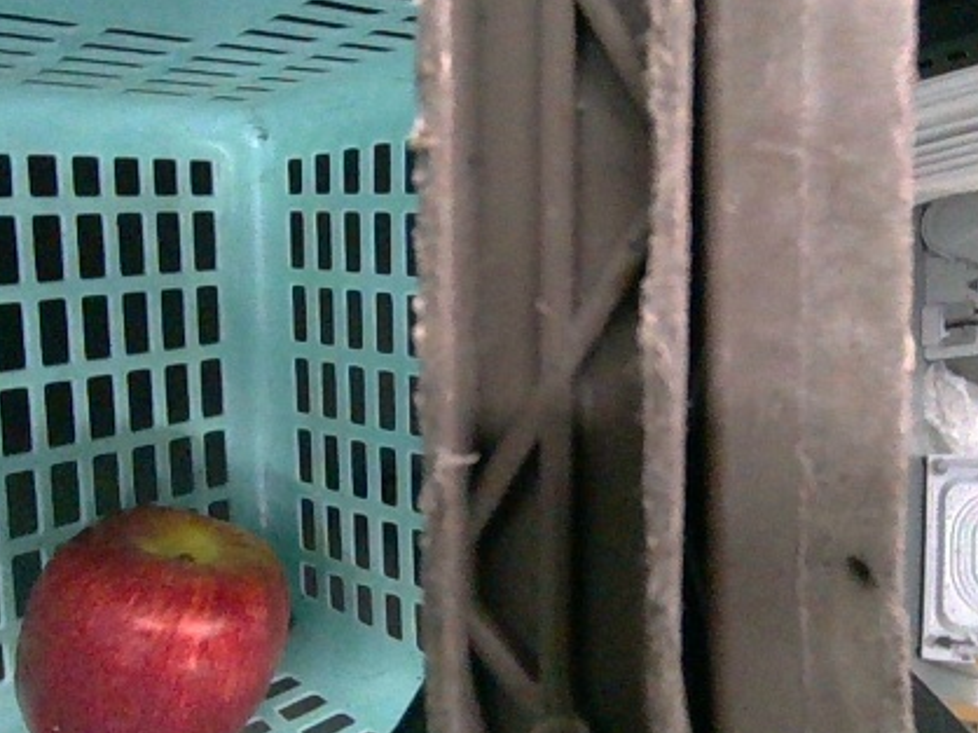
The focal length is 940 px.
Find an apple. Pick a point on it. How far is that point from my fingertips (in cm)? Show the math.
Where the fingertips would meet: at (635, 519), depth ~ 10.2 cm
Apple: at (153, 638), depth ~ 25.5 cm
Forward = object depth - fingertip depth = 25.5 - 10.2 = 15.3 cm
Right of the fingertips ~ -11.9 cm
Down from the fingertips ~ 6.5 cm
Distance = sqrt(forward**2 + right**2 + down**2) = sqrt(15.3**2 + (-11.9)**2 + 6.5**2) = 20.4 cm
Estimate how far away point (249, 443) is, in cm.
35.0
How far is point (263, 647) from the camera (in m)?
0.278
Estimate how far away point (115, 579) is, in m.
0.260
